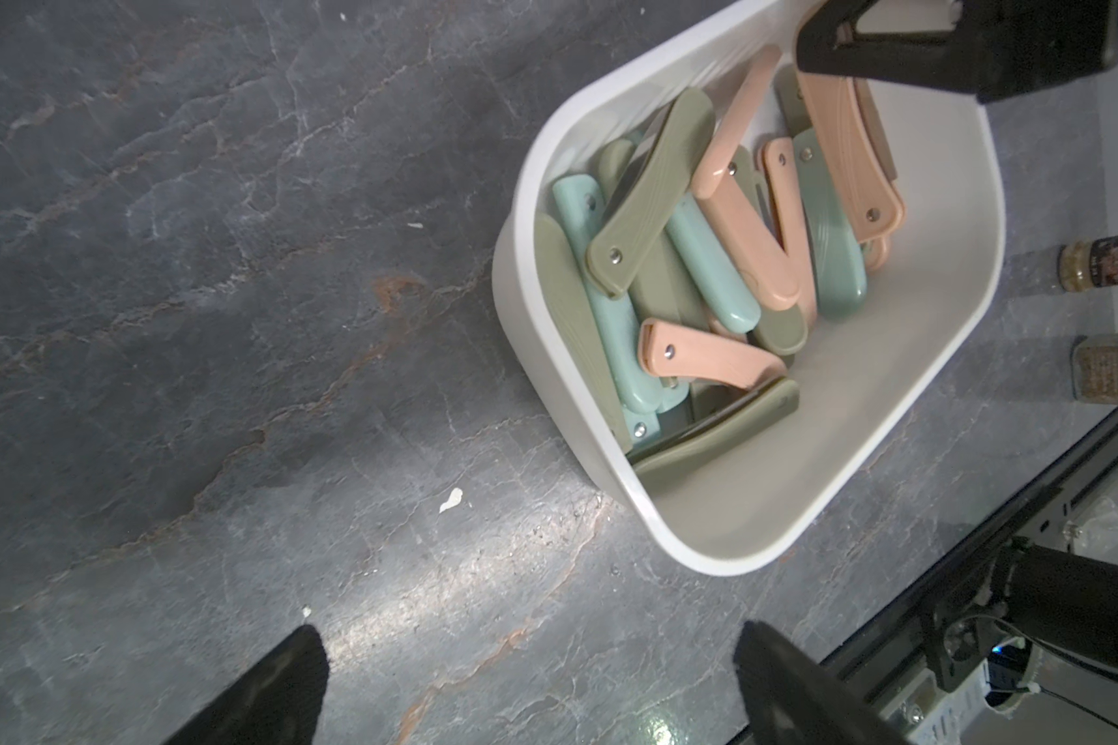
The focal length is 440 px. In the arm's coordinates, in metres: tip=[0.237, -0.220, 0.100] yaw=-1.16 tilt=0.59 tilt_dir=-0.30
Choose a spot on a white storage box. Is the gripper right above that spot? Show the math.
White storage box: pixel (753, 498)
Going straight down, the gripper lands at: (438, 519)
Gap right in the picture ≈ 0.121 m
Gap up in the picture ≈ 0.007 m
Picture right, in the arm's axes = (cos(yaw), sin(yaw)) = (cos(-1.16), sin(-1.16)) = (0.399, -0.917)
Picture up, in the arm's axes = (-sin(yaw), cos(yaw)) = (0.917, 0.399)
Move = gap right · picture right + gap up · picture up = 0.121 · (0.399, -0.917) + 0.007 · (0.917, 0.399) = (0.055, -0.108) m
Target = tip + move = (0.237, -0.220) + (0.055, -0.108) = (0.292, -0.328) m
Distance to move = √(0.055² + (-0.108)²) = 0.121 m
Lined up (within 0.02 m)? 0.121 ≥ 0.02, so no
